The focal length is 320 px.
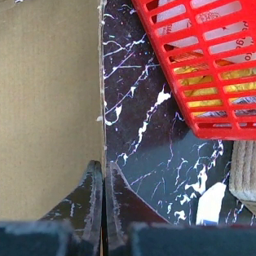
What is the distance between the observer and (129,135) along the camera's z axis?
0.32m

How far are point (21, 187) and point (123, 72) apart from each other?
17.5cm

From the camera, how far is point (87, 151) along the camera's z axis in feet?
0.57

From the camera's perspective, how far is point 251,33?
0.931ft

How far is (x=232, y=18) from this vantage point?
28.7 centimetres

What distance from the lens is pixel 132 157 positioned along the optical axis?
1.045 ft

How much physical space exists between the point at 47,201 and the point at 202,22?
0.22 metres

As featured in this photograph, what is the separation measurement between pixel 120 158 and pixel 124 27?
138mm

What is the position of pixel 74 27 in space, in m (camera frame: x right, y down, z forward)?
(-0.033, -0.061, 0.192)

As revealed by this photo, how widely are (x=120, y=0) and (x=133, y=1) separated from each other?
0.053 ft

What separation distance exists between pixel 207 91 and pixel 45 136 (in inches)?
8.60

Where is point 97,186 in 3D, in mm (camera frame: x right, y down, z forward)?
(-11, 20, 110)

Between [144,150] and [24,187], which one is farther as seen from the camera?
[144,150]

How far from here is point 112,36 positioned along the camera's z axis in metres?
0.32

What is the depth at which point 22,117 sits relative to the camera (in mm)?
194

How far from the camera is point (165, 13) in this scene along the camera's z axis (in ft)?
1.08

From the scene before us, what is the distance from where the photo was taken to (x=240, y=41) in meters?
0.31

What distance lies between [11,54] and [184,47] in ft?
0.63

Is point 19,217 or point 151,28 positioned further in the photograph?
point 151,28

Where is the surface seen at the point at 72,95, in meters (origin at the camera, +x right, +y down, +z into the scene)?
(-0.032, -0.019, 0.186)

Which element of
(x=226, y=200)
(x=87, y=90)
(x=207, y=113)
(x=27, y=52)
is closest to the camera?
(x=87, y=90)

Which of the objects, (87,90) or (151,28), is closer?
(87,90)

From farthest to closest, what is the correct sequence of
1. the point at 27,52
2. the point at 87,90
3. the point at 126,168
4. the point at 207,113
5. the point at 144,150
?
the point at 207,113, the point at 144,150, the point at 126,168, the point at 27,52, the point at 87,90
